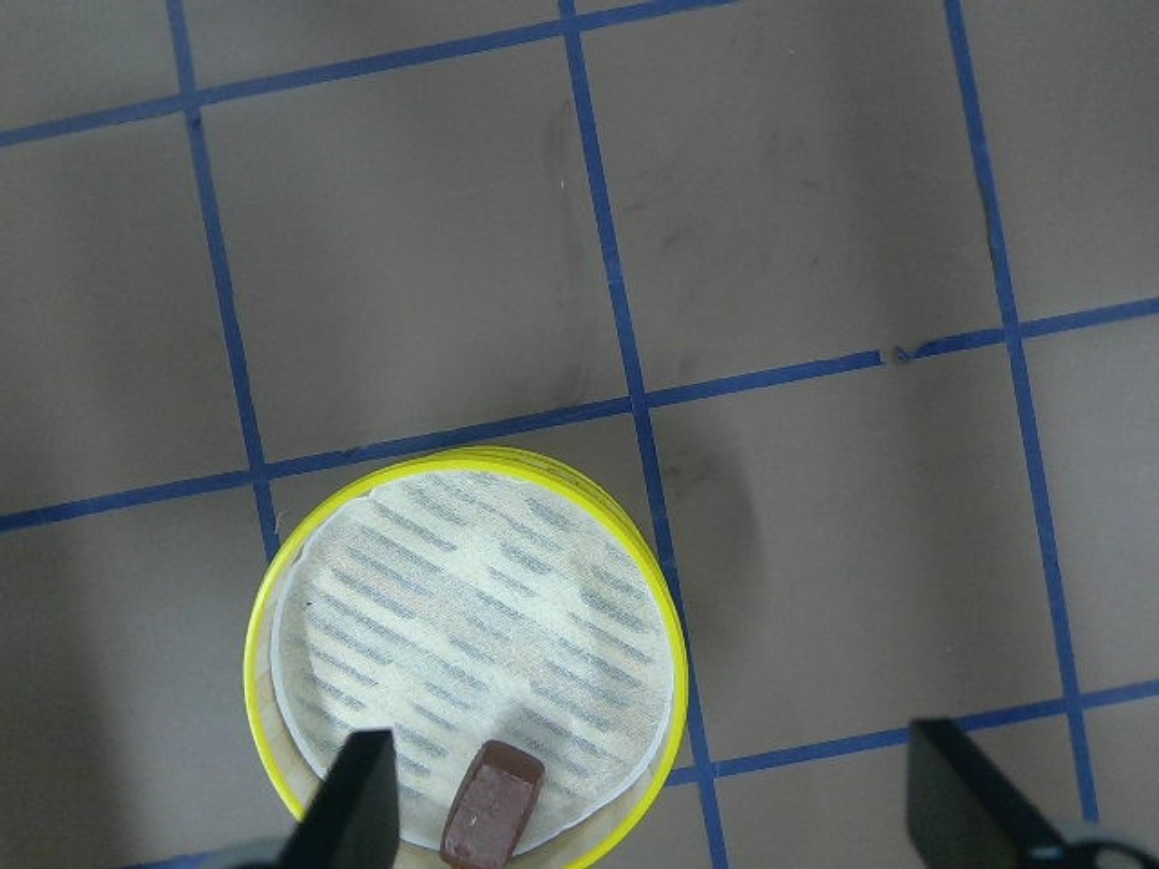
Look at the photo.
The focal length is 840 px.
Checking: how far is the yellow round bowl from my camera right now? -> About 42.7 centimetres
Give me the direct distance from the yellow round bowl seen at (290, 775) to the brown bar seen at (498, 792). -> About 10.8 centimetres
